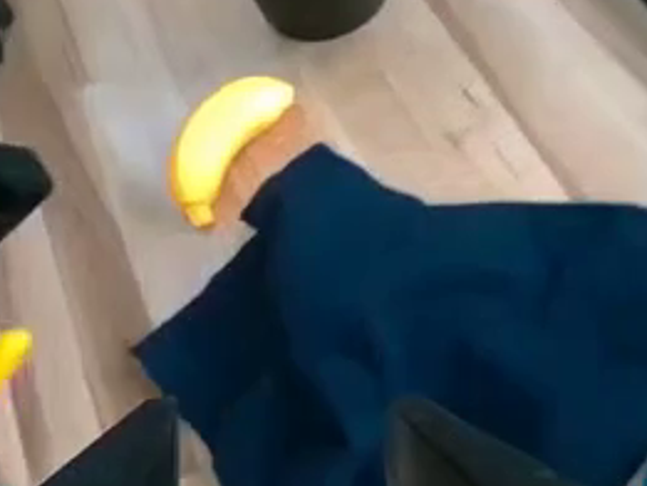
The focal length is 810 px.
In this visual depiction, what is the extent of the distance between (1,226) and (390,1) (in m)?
0.329

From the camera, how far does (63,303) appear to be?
44.3 cm

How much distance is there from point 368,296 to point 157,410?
0.280 meters

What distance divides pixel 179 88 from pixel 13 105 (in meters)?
0.121

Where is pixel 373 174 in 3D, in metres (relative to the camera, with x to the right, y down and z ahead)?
(0.025, -0.037, 0.450)

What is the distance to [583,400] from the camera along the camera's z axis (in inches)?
13.64

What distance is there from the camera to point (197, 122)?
0.450 meters

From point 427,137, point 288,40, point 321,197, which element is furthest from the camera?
point 288,40

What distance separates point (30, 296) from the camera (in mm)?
450

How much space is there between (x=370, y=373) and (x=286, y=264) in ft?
0.210

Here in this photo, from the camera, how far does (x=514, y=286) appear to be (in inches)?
15.53

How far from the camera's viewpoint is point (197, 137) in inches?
17.63

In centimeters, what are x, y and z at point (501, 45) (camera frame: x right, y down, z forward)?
(9.8, -11.0, 47.9)

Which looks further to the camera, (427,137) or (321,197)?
(427,137)

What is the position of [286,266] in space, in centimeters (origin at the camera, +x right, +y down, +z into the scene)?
(-1.9, 1.1, 38.1)

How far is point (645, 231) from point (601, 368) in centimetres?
7.4

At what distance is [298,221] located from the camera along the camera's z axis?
39.0cm

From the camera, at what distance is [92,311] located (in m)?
0.437

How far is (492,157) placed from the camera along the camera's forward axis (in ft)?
1.453

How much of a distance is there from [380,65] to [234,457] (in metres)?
0.248

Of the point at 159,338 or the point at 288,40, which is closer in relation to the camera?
the point at 159,338

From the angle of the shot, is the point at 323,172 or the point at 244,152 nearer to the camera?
the point at 323,172

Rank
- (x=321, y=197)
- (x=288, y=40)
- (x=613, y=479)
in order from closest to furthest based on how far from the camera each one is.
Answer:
(x=613, y=479) < (x=321, y=197) < (x=288, y=40)
